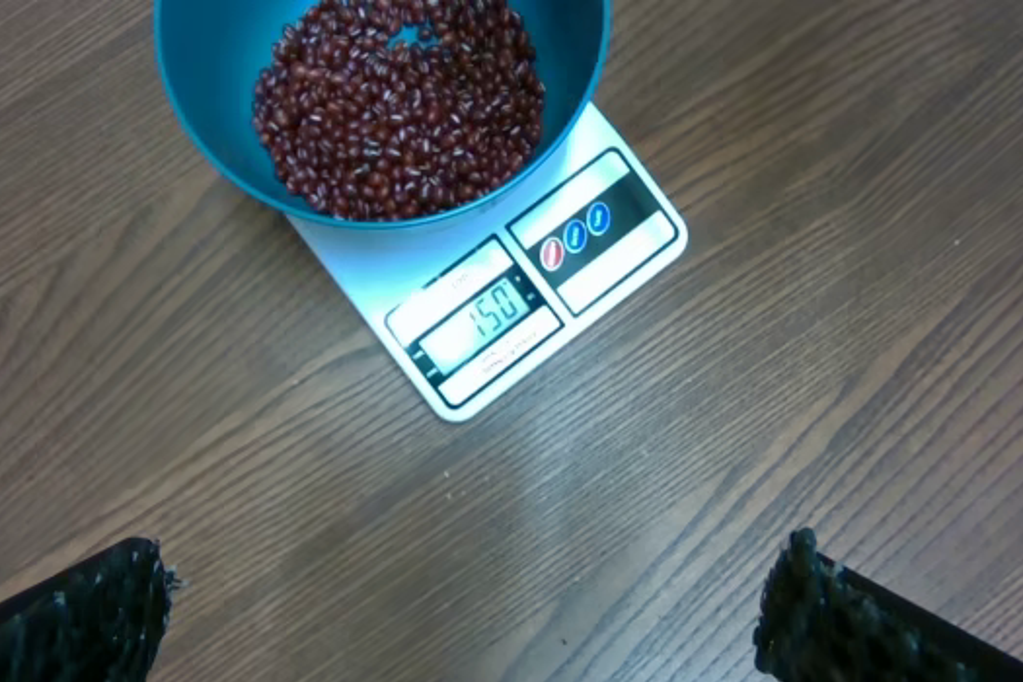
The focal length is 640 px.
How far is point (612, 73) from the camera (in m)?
0.336
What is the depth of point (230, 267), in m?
0.323
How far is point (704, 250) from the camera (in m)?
0.324
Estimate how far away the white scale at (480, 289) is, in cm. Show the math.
Actual span ≈ 15.1 cm
Edges: (371, 325), (621, 138)
Span in the image = sqrt((621 - 371)^2 + (325 - 138)^2) = 312 px
Distance from the camera = focal length * actual span / span in the image = 640 * 15.1 / 312 = 31.0 cm
